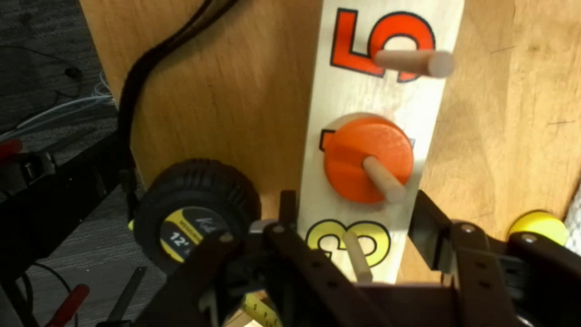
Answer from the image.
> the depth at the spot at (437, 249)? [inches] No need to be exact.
I'd say 5 in.
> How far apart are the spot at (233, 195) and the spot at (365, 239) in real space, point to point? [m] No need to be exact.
Estimated: 0.07 m.
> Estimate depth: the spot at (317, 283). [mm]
About 87 mm.
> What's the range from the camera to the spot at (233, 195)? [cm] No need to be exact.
17 cm or so.
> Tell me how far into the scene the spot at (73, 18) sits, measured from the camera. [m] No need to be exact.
Roughly 0.94 m.
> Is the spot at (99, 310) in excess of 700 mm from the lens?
Yes.
